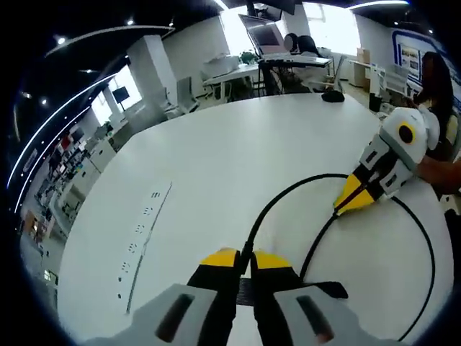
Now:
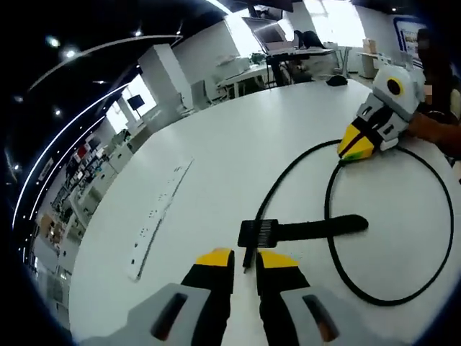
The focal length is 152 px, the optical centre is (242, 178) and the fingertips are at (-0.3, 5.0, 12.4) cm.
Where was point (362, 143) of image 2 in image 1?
[362, 197]
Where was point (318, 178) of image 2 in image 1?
[305, 220]
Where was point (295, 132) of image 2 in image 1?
[286, 154]
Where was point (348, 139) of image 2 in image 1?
[347, 192]
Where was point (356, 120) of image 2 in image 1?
[359, 168]
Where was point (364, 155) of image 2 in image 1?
[360, 207]
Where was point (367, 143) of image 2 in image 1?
[367, 197]
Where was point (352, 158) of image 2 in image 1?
[348, 211]
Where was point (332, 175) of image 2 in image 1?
[323, 227]
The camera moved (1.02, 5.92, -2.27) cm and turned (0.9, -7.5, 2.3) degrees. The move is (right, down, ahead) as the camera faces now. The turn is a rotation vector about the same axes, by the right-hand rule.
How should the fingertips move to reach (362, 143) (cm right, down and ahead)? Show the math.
Same point in image 1: (362, 197)
Lens distortion: too large to triangulate
Estimated depth: about 14.7 cm
Right of the camera: about 15.4 cm
Down from the camera: about -4.5 cm
From the fingertips = (right, down, depth) - fingertips = (15.4, -4.5, 14.7) - (-0.3, 5.0, 12.4) = (15.7, -9.5, 2.3) cm
If I closed now, would that point be between the fingertips? no
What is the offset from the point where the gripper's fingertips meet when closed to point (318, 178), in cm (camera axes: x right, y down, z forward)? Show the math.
Same point in image 1: (305, 220)
Lens distortion: too large to triangulate
Estimated depth: about 18.5 cm
Right of the camera: about 10.1 cm
Down from the camera: about 0.1 cm
From the fingertips = (right, down, depth) - fingertips = (10.1, 0.1, 18.5) - (-0.3, 5.0, 12.4) = (10.4, -4.9, 6.1) cm
If I closed now, would that point be between the fingertips? no
